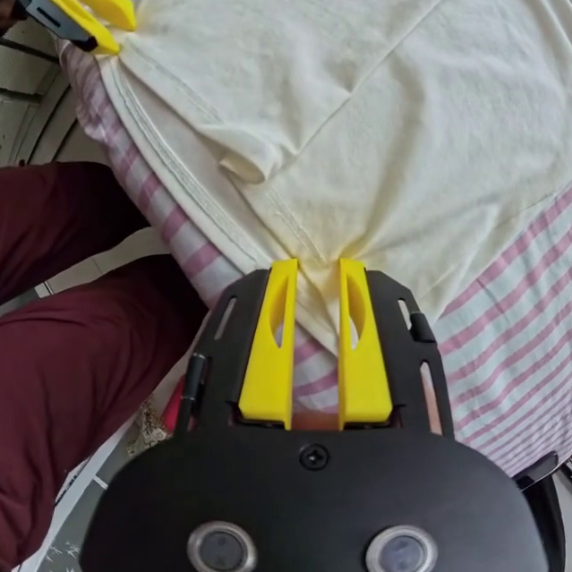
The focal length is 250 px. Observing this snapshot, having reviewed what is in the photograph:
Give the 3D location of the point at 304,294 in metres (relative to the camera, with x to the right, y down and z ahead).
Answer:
(0.012, 0.006, 0.157)

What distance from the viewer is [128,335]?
0.27 meters

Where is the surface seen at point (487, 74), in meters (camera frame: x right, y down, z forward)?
(0.139, -0.147, 0.097)

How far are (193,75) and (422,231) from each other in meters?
0.18

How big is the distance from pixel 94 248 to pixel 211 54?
387 millimetres

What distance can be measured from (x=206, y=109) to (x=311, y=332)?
16.1cm

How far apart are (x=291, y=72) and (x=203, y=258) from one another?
13.2 centimetres

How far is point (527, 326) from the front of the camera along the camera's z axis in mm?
150

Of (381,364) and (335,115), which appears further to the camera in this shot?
(335,115)

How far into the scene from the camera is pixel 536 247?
0.13m

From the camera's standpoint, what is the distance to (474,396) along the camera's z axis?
17.4cm

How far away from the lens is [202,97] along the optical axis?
0.13m

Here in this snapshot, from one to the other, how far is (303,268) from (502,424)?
270mm

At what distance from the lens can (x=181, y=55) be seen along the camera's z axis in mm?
121

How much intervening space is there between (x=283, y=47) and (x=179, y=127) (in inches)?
3.34

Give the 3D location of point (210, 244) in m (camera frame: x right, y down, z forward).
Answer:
(-0.049, -0.026, 0.157)

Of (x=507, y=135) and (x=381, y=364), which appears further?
(x=507, y=135)

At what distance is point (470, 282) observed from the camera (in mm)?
146

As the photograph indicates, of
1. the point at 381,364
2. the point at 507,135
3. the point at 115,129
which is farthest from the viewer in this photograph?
the point at 115,129

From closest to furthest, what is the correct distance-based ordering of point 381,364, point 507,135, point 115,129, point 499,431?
point 381,364 < point 507,135 < point 115,129 < point 499,431

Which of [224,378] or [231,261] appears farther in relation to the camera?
[231,261]

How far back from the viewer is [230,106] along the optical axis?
0.13 metres

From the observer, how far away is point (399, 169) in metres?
0.13
